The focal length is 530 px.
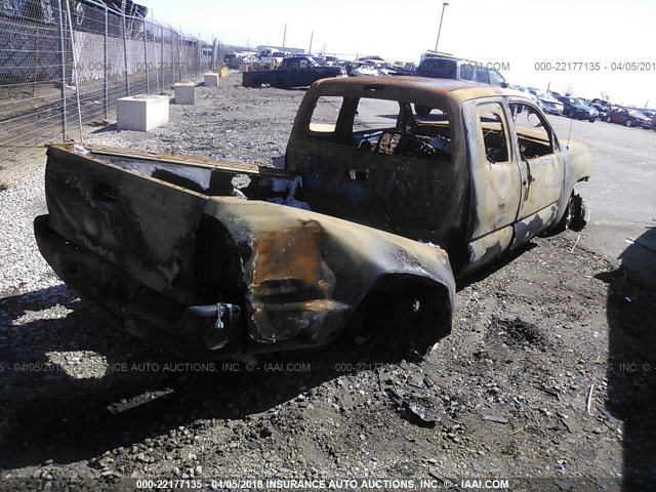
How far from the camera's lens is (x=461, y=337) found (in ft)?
12.7

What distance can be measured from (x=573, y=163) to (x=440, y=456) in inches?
168

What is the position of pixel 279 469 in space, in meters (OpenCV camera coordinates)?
(-0.23, 1.07, 2.51)

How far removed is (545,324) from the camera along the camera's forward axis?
13.6 ft

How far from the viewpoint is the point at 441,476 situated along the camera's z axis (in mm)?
2561

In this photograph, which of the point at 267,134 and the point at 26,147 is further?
the point at 267,134

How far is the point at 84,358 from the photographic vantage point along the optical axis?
3.21 m

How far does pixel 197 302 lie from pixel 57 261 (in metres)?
1.12

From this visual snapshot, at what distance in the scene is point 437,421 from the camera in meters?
2.94

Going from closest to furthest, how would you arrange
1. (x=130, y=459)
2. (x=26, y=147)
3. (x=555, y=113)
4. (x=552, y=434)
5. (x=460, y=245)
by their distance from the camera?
(x=130, y=459) → (x=552, y=434) → (x=460, y=245) → (x=26, y=147) → (x=555, y=113)

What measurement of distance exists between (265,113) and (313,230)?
48.2ft

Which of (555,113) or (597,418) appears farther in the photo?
(555,113)

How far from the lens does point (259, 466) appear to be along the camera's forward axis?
252 cm

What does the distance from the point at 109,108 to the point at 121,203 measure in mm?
11514

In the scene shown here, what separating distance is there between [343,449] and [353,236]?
1092 millimetres

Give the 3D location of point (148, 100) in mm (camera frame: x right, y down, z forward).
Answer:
(-3772, -3041, 11062)

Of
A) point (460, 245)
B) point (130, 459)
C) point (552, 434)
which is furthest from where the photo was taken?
point (460, 245)

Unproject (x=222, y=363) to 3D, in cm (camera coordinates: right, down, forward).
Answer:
(-66, 73, 330)

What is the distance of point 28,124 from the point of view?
9.20m

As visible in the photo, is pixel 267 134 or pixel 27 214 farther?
pixel 267 134

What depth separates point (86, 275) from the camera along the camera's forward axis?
10.1 ft

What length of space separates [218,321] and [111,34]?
40.0 feet

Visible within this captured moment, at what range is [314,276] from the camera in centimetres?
267
